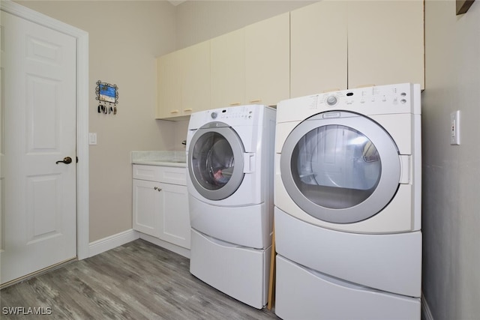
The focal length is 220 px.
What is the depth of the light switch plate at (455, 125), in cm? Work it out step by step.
Opposite edges: (455, 110), (455, 145)
Physical size ~ 13.3 cm
Apparent size = 145 - 110 = 35 px
Distance from the camera = focal length * physical size / apparent size = 220 * 13.3 / 35 = 83.6 cm
